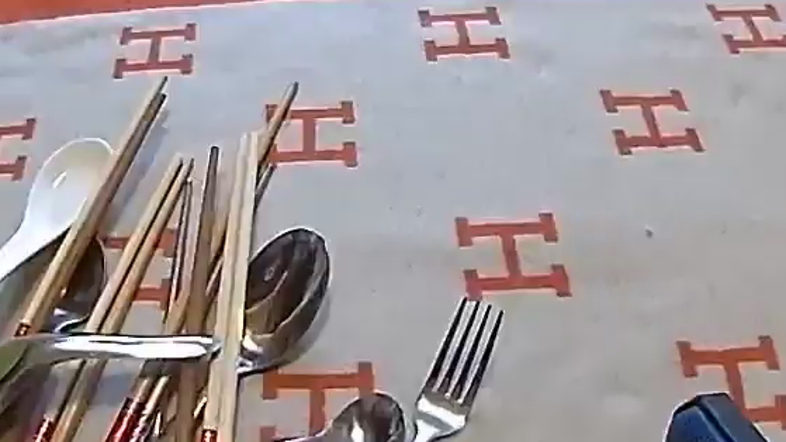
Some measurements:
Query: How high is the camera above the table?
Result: Roughly 32.3 cm.
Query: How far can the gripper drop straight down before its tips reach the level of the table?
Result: Roughly 20.1 cm.
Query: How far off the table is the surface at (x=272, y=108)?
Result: Roughly 0.0 cm.
